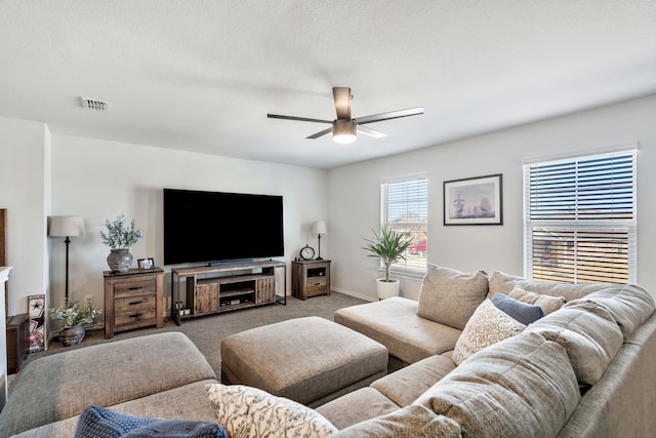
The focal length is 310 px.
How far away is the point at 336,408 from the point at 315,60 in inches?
78.8

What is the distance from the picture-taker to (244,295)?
15.6ft

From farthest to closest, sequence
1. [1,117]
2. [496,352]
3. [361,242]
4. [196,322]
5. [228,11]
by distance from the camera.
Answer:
[361,242] → [196,322] → [1,117] → [228,11] → [496,352]

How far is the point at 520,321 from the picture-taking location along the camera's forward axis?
1.74 metres

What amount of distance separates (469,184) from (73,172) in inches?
193

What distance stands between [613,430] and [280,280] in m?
4.81

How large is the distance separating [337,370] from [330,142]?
2915mm

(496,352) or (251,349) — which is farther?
(251,349)

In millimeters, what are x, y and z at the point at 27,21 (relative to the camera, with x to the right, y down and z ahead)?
(-1600, -1052, 1633)

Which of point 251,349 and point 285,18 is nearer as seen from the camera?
point 285,18

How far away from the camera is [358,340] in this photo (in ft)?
7.02

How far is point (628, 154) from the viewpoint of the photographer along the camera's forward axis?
276 centimetres

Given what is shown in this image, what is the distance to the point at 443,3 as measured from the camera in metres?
1.52

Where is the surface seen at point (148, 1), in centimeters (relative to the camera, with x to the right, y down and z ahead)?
(-88, -107, 151)

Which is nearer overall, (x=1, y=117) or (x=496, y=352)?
(x=496, y=352)

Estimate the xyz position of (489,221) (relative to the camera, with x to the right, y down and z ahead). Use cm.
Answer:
(194, 2, 369)

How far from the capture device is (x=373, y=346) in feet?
6.79

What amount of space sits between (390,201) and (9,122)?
4657mm

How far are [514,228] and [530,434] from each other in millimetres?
3241

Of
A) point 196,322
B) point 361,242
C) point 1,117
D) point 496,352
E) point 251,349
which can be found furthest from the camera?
point 361,242

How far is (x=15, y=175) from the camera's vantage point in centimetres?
307

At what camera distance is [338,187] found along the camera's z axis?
5.91m

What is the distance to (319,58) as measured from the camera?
201 centimetres
